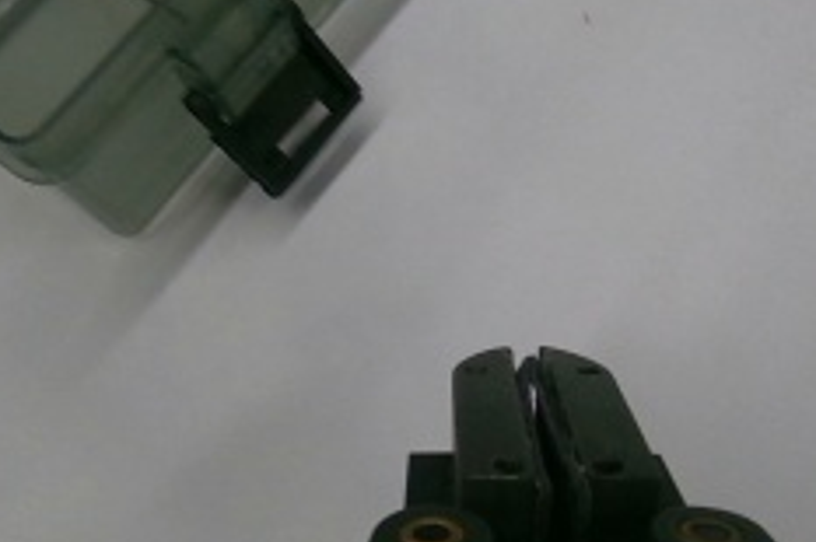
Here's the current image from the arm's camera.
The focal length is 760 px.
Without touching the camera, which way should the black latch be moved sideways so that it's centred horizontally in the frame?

Right.

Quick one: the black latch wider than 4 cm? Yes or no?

No.

